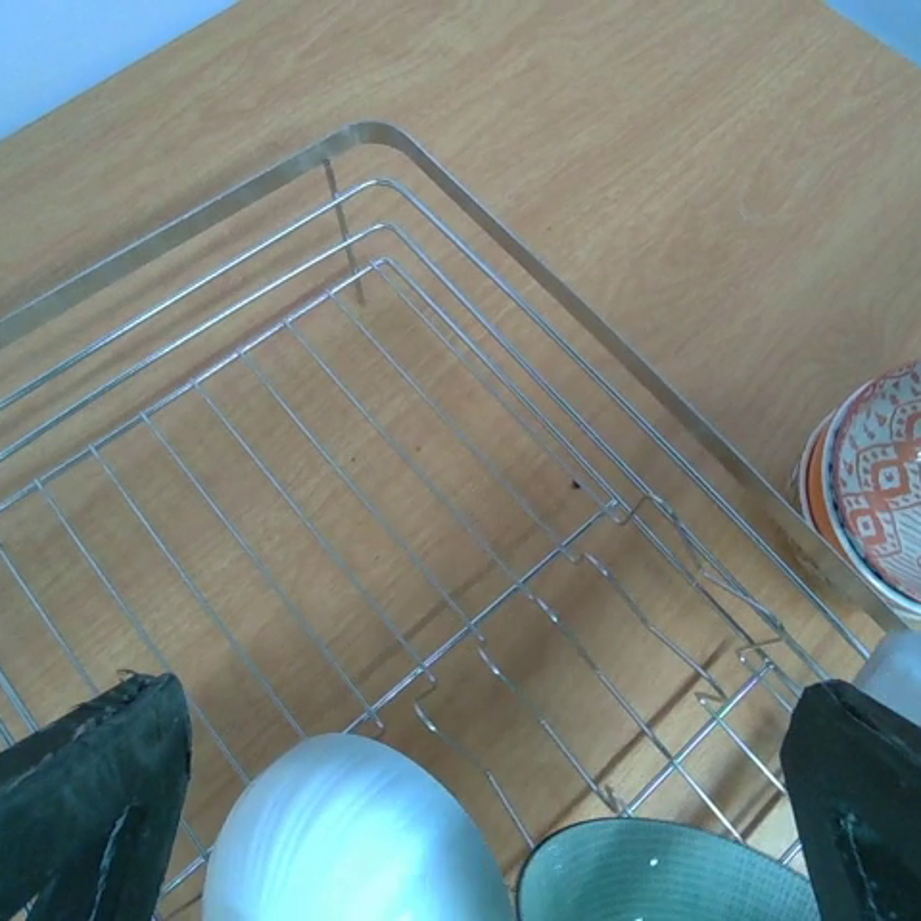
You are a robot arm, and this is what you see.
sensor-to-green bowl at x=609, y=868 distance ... 9.3 in.
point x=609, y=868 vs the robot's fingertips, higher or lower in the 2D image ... Lower.
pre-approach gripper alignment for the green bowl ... 1.5 in to the right / 5.9 in down.
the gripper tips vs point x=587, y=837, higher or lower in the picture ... Higher.
